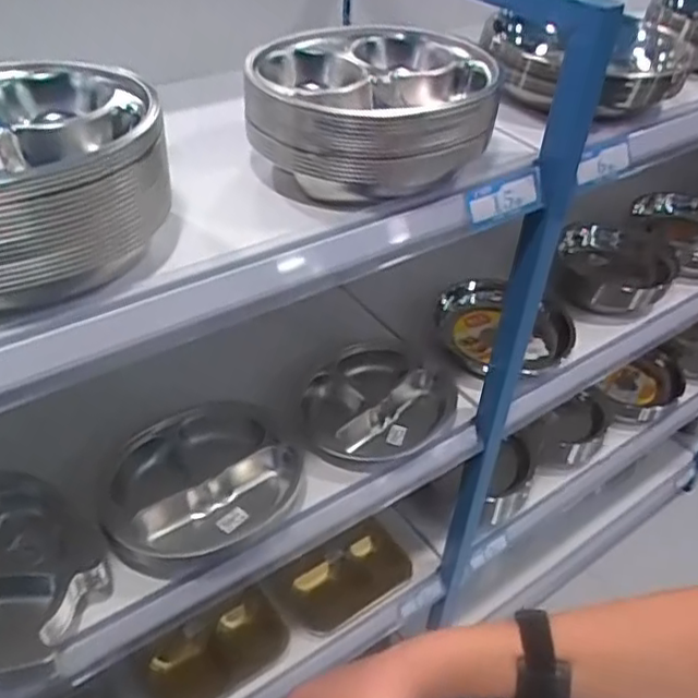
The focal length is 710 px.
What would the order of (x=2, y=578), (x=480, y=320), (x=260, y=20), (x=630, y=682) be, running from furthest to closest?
(x=480, y=320) → (x=260, y=20) → (x=2, y=578) → (x=630, y=682)

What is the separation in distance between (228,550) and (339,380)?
10.99 inches

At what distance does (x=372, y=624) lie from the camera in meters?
1.123

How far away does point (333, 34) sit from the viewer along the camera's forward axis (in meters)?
0.667

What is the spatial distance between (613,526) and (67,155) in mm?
1591

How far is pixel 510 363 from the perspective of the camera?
0.993m

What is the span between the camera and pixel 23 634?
0.688m

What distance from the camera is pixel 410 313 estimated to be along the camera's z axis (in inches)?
43.13

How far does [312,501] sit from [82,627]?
271 mm

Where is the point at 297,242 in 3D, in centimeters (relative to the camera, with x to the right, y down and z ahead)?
(-4.2, -8.7, 58.1)

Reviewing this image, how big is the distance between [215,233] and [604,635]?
1.351 ft

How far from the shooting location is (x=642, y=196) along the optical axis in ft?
4.151

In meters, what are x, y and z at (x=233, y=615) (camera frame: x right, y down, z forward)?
(-0.171, 0.397, 1.058)

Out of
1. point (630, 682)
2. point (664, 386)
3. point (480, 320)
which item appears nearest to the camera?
point (630, 682)

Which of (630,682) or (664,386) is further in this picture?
(664,386)

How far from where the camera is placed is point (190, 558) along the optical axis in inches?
28.62

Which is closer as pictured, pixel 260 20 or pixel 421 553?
pixel 260 20

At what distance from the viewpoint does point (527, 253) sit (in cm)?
88.6

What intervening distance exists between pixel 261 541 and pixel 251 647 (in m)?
0.353

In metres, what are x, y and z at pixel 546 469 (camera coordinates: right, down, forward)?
(0.363, 0.221, 1.303)

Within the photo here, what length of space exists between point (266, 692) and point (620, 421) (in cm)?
83.0

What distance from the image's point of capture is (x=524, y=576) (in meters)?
1.642

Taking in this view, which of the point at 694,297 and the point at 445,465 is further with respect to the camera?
the point at 694,297
